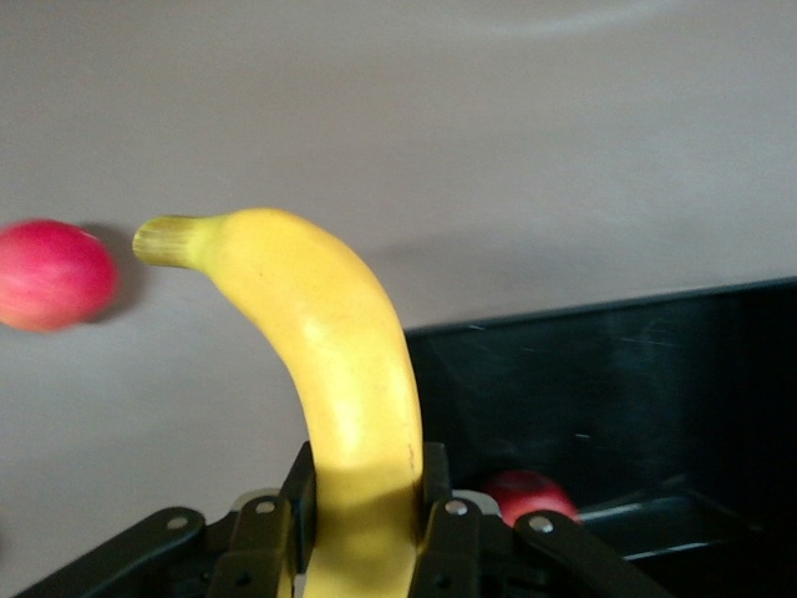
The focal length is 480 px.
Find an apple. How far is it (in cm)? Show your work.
Location: (59, 274)
Opposite edges: (59, 222), (59, 329)
Apparent size = 329 - 222 = 107 px
Physical size ≈ 7.1 cm
Depth = focal length · physical size / apparent size = 480 · 7.1 / 107 = 31.9 cm
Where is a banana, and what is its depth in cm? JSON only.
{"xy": [292, 277], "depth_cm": 13.7}
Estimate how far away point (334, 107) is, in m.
0.380
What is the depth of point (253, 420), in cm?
38.0
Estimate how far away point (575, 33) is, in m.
0.396
